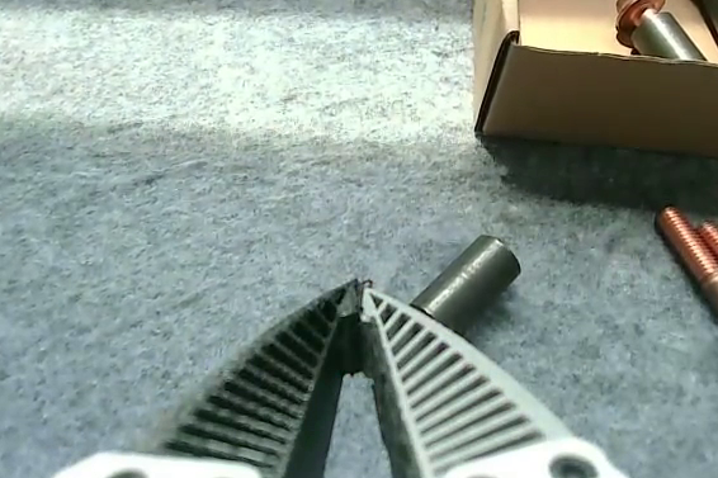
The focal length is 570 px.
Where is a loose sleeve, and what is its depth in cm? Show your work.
Location: (471, 280)
Edge pixels: (450, 265), (488, 304)
Size in the image = sqrt((488 - 450)^2 + (304 - 265)^2) = 54 px
Actual size: about 1.7 cm
Distance = focal length * actual size / size in the image = 570 * 1.7 / 54 = 17.9 cm
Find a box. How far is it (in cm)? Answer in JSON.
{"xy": [598, 102], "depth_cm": 19.7}
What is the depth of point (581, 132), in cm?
21.4
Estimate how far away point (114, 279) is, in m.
0.185
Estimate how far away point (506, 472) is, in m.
0.075
